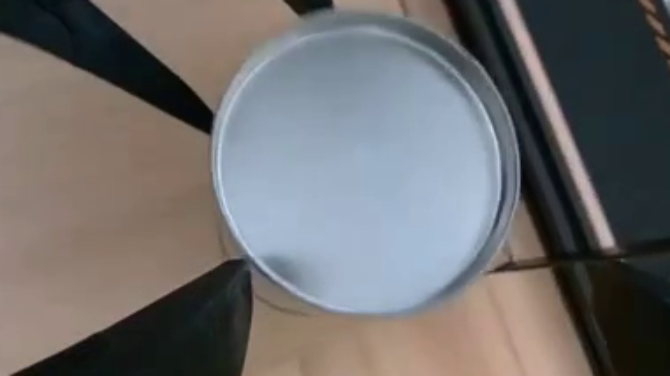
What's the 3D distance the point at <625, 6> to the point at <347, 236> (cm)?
around 146.7 centimetres

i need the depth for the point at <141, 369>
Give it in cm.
around 6.7 centimetres

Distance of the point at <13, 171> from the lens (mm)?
around 202 millimetres

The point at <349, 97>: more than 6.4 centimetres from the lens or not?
yes

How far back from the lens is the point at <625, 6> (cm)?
around 132.8 centimetres

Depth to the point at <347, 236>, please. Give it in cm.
around 12.1 centimetres

